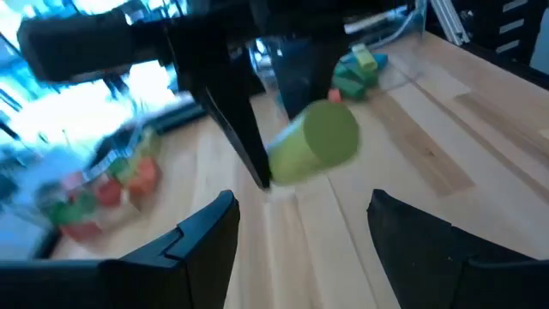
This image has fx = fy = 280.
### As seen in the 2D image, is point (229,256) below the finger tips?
Yes.

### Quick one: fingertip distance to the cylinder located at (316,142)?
Around 0.027 m to the cylinder located at (316,142).

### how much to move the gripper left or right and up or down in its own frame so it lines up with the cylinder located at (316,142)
It's 0.007 m to the right and 0.021 m up.

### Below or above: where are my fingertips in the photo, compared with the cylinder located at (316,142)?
The fingertips appear below the cylinder located at (316,142) in the photo.

